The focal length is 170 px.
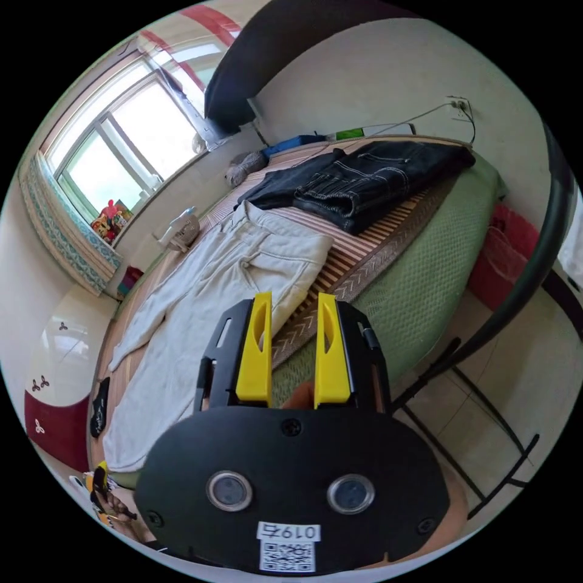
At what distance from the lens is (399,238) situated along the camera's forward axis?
235mm

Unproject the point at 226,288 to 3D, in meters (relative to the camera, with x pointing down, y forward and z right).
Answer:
(-0.016, 0.331, -0.138)

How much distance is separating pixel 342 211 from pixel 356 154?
0.982 feet

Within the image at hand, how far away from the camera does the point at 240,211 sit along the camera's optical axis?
543mm

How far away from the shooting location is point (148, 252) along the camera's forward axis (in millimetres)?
1515

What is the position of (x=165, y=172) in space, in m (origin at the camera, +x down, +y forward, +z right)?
(-1.486, 1.354, -1.551)

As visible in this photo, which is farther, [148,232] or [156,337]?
[148,232]

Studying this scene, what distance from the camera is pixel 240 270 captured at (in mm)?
321

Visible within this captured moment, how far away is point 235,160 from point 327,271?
1960 mm

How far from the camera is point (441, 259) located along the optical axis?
20.6 cm

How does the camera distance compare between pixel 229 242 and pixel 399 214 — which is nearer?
pixel 399 214

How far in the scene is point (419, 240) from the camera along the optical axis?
8.77 inches

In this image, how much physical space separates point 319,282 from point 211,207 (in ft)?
5.624

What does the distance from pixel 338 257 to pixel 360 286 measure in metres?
0.071

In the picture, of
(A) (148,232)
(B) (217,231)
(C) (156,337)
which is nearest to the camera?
(C) (156,337)

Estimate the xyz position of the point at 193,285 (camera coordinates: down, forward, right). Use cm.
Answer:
(-3.2, 43.3, -28.7)

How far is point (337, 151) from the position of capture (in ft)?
1.676

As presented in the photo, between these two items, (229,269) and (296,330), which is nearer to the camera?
(296,330)

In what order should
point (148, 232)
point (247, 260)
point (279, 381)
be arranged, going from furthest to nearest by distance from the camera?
point (148, 232) > point (247, 260) > point (279, 381)

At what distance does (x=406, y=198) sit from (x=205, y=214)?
5.421 feet

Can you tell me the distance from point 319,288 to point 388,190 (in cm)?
20.6

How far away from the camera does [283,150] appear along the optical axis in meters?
1.156

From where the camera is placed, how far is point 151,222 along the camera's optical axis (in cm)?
139.6
